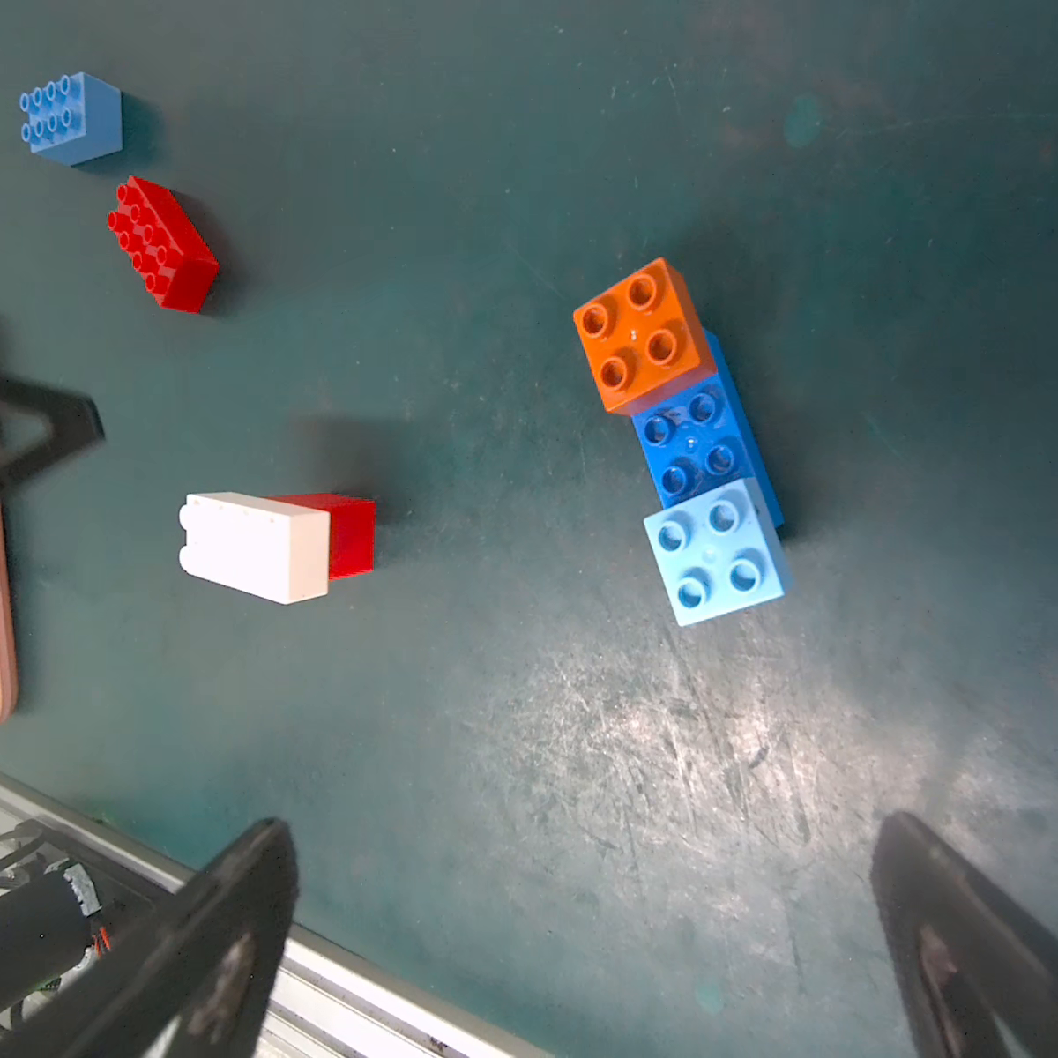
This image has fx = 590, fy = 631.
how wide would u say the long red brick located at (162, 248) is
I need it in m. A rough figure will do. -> The long red brick located at (162, 248): about 0.04 metres.
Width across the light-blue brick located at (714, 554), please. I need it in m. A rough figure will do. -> 0.03 metres
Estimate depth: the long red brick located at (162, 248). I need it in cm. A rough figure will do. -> Roughly 31 centimetres from the viewpoint.
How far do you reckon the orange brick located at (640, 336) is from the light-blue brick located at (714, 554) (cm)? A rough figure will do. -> Looks like 6 centimetres.
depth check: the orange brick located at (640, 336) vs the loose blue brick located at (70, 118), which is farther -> Looks like the loose blue brick.
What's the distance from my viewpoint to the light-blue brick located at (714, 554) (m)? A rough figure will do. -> 0.17 metres, roughly.
